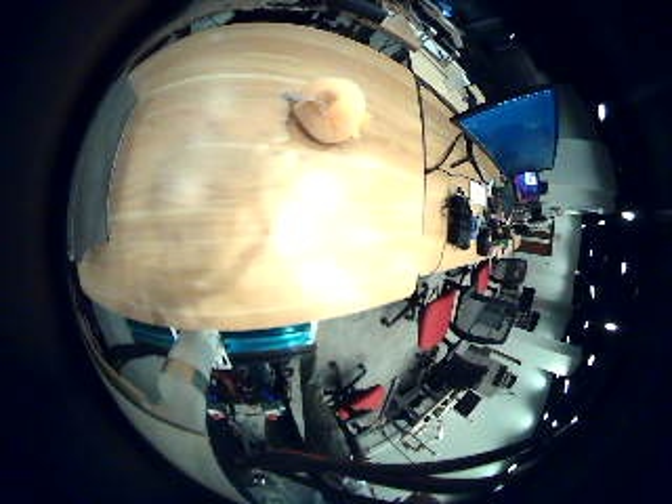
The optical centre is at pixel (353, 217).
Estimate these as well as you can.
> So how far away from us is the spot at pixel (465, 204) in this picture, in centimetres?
~53.2 centimetres.
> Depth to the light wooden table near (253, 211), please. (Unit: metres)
~0.225 metres.
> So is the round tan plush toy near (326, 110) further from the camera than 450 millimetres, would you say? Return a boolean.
False
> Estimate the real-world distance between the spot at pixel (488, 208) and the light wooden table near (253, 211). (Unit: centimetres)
~118.0 centimetres.
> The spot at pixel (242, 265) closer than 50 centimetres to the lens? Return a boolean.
True
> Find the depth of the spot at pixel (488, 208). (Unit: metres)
~0.797 metres.
